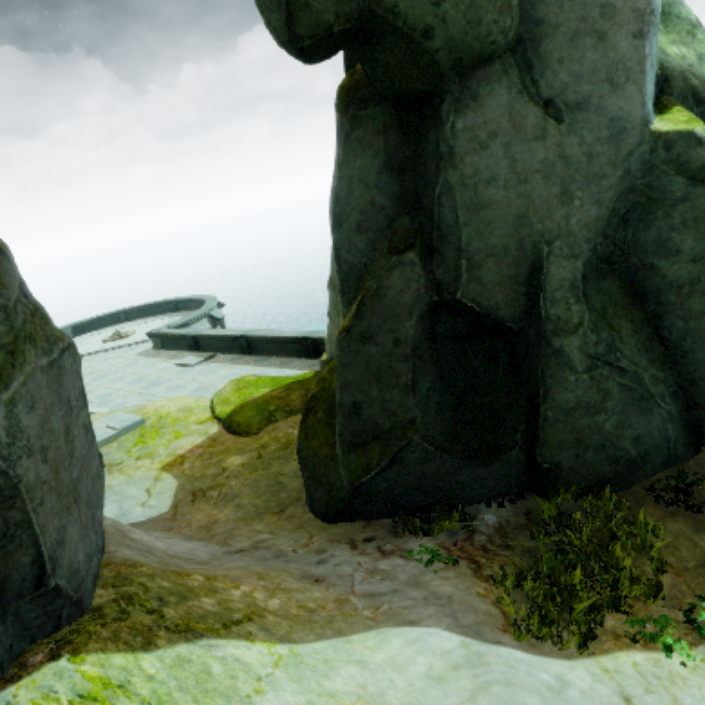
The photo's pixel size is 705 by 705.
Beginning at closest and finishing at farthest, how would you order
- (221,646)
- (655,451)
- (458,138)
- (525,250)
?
(221,646), (458,138), (525,250), (655,451)

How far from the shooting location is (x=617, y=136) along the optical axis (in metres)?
7.62

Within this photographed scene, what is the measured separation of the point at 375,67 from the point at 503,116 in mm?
1789

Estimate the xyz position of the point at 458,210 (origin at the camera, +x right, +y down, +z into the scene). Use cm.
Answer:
(133, -186, 754)

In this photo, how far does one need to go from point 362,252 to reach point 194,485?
20.9 feet

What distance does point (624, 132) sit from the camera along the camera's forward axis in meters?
7.62

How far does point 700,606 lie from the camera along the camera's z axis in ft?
23.8

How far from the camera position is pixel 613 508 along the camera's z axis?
8.48 metres

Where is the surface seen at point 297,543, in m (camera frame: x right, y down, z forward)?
(-0.87, 2.78, 8.75)

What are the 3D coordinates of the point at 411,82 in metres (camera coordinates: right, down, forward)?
(0.73, -3.50, 7.33)

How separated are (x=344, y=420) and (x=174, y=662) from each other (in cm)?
480

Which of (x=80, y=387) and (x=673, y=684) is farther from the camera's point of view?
(x=673, y=684)

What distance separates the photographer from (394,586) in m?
7.03

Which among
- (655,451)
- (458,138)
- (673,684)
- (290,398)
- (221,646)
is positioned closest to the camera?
(221,646)

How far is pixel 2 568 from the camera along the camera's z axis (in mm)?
3832

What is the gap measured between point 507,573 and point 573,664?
1136 mm

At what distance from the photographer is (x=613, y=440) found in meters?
8.50

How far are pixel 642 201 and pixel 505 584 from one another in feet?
16.9

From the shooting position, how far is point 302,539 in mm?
8904

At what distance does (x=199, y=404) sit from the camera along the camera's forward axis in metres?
16.7

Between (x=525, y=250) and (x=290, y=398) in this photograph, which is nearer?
(x=525, y=250)

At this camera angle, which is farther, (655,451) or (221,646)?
(655,451)

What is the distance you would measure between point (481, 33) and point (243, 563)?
719cm
